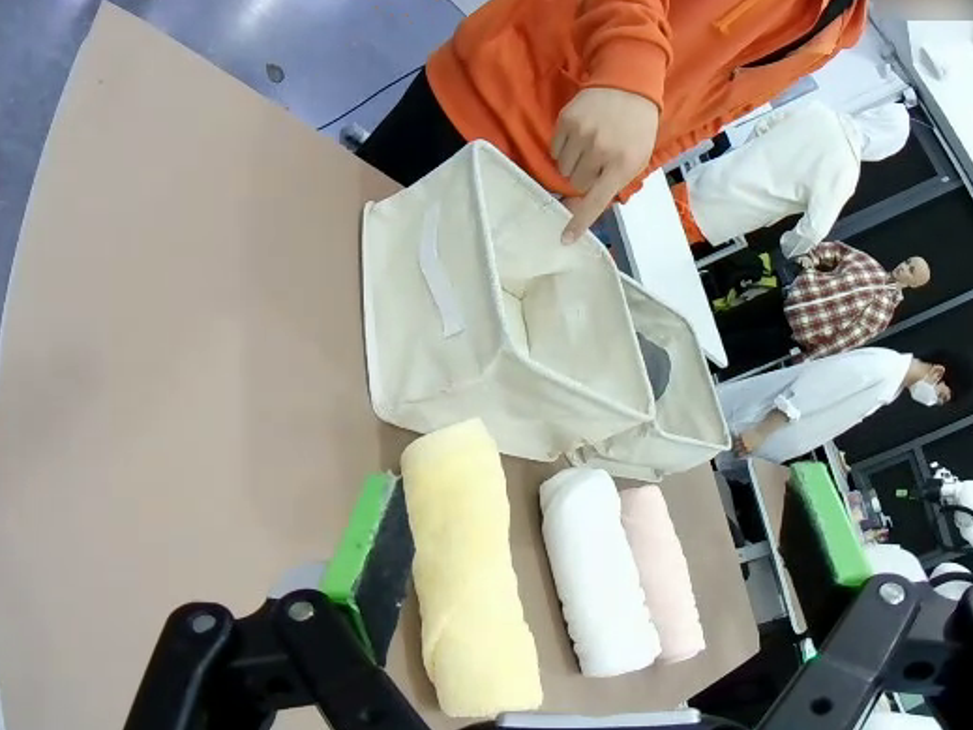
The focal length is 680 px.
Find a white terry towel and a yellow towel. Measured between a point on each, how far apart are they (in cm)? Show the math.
White terry towel: pixel (615, 642), depth: about 58.4 cm
Yellow towel: pixel (479, 642), depth: about 42.7 cm
Offset in the image plane: about 13.3 cm
Depth offset = 58.4 - 42.7 = 15.7 cm
Distance = sqrt(offset in the image plane^2 + depth offset^2) = sqrt(13.3^2 + 15.7^2) = 20.6 cm
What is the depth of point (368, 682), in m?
0.086
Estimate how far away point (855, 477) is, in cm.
418.0
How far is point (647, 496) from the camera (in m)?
0.781
